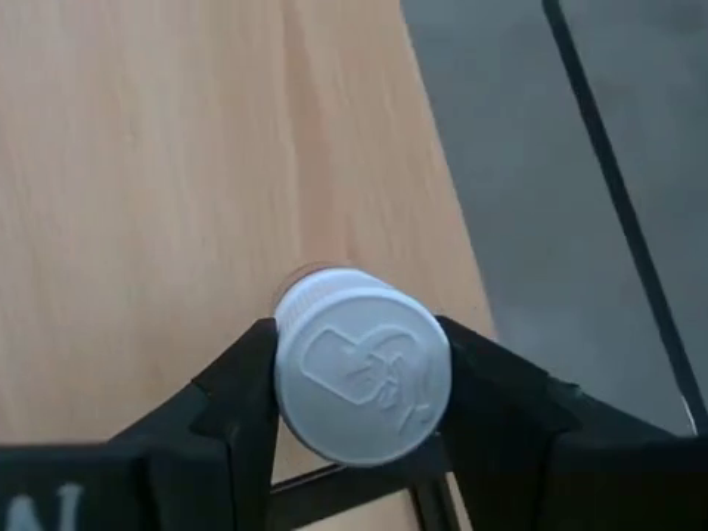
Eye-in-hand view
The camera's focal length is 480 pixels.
Q: With the pale embossed cap at (362, 368) as zero, what's the depth of the surface at (77, 31)? No need to be exact. Reply in plain English.
A: The surface at (77, 31) is farther by 7 centimeters.
Q: What's the distance to the surface at (5, 64) from the camera position? No need to be exact. Reply in plain English.
A: About 16 centimeters.
Q: What's the camera's distance to the surface at (484, 34)? No need to be exact. Reply in plain English.
A: It's about 129 centimeters away.
Q: Is the surface at (564, 58) in front of the surface at (216, 297), as seen from the camera?
A: no
Q: What's the range from the camera to the surface at (33, 139)? No need to be exact. Reply in plain English.
A: The camera is 15 centimeters from the surface at (33, 139).
Q: How far is the surface at (696, 25) from where the picture was taken? No need to be exact. Reply in plain English.
A: Estimated at 152 centimeters.
